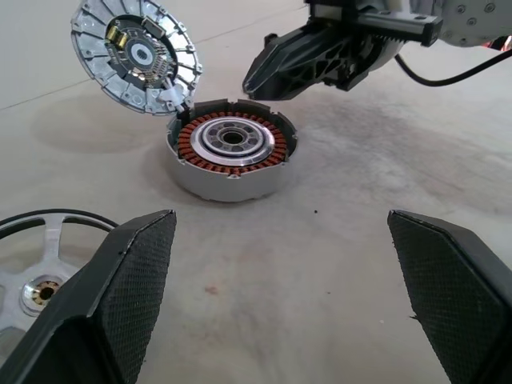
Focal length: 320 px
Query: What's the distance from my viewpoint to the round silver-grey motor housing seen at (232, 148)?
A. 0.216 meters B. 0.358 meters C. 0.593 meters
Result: A
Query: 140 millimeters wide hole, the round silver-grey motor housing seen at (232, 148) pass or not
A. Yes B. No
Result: A
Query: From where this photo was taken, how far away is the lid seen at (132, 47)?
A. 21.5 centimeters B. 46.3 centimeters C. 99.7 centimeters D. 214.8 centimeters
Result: A
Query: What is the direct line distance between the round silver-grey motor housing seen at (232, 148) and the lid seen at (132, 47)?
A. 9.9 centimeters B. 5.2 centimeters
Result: A
